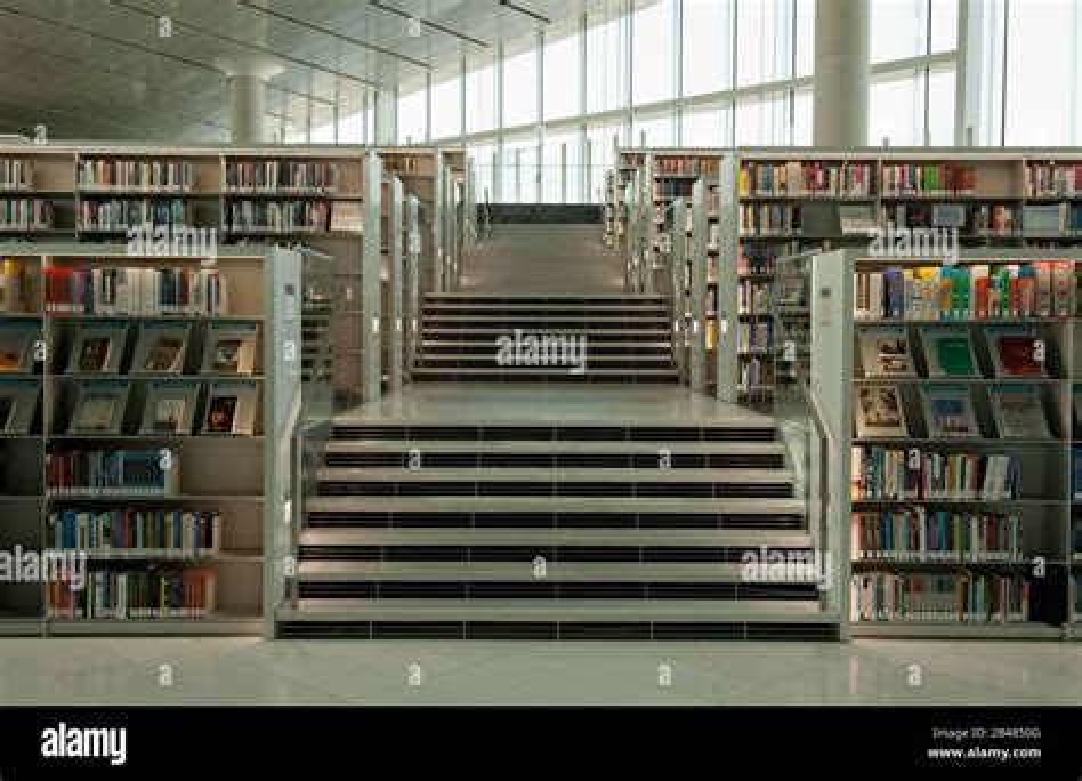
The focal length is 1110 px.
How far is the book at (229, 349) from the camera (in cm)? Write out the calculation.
Edges: (204, 350), (257, 350)
Actual span ≈ 29.7 cm
Span in the image = 257 − 204 = 53 px
Distance from the camera = focal length × actual span ÷ span in the image = 1110 × 29.7 ÷ 53 = 622.0 cm
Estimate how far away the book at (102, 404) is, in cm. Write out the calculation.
Edges: (72, 407), (126, 407)
Actual span ≈ 29.6 cm
Span in the image = 126 − 72 = 54 px
Distance from the camera = focal length × actual span ÷ span in the image = 1110 × 29.6 ÷ 54 = 608.4 cm
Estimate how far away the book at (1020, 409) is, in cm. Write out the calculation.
Edges: (990, 389), (1050, 437)
Actual span ≈ 42.6 cm
Span in the image = √((1050 − 990)² + (437 − 389)²) = 77 px
Distance from the camera = focal length × actual span ÷ span in the image = 1110 × 42.6 ÷ 77 = 614.1 cm
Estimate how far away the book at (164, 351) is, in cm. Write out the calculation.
Edges: (134, 348), (187, 348)
Actual span ≈ 29.3 cm
Span in the image = 187 − 134 = 53 px
Distance from the camera = focal length × actual span ÷ span in the image = 1110 × 29.3 ÷ 53 = 613.6 cm
